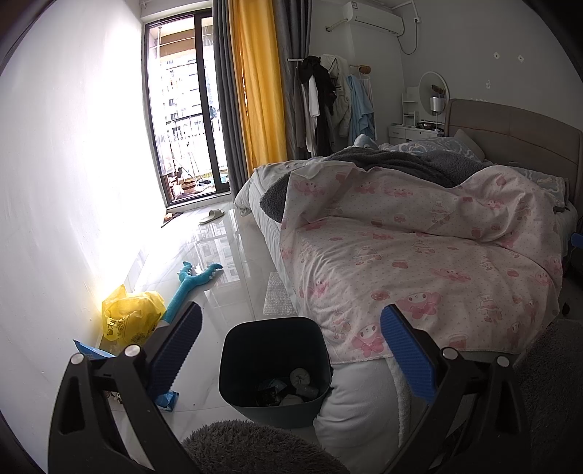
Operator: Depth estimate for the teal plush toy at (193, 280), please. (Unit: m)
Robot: 1.05
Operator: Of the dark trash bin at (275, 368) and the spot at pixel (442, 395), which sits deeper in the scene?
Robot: dark trash bin at (275, 368)
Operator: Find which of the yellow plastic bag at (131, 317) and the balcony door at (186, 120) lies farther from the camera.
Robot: balcony door
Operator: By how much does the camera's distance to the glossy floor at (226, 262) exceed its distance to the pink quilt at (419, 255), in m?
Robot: 0.86
